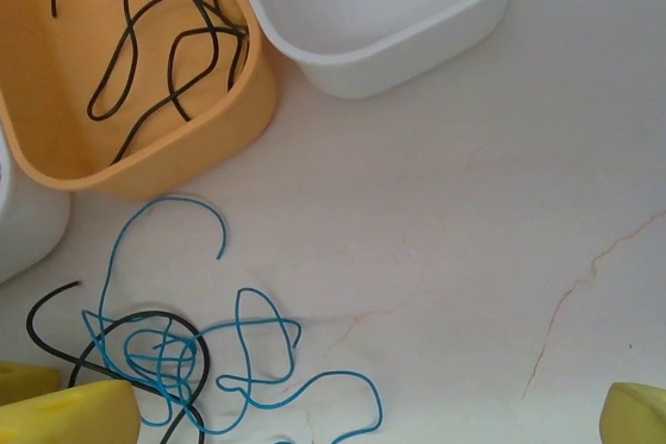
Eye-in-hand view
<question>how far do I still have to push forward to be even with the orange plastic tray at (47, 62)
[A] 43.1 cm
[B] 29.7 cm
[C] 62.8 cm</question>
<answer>B</answer>
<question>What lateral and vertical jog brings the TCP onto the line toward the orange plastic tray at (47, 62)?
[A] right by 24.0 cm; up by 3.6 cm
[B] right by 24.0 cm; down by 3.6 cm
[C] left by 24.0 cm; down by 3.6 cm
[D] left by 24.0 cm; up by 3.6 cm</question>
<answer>D</answer>
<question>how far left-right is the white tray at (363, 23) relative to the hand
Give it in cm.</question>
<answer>Left by 0.4 cm</answer>
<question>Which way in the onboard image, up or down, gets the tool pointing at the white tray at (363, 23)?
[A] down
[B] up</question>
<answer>B</answer>
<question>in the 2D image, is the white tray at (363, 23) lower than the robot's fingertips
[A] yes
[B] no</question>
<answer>B</answer>
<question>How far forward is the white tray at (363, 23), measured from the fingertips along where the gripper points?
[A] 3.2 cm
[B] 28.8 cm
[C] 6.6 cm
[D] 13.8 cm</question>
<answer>B</answer>
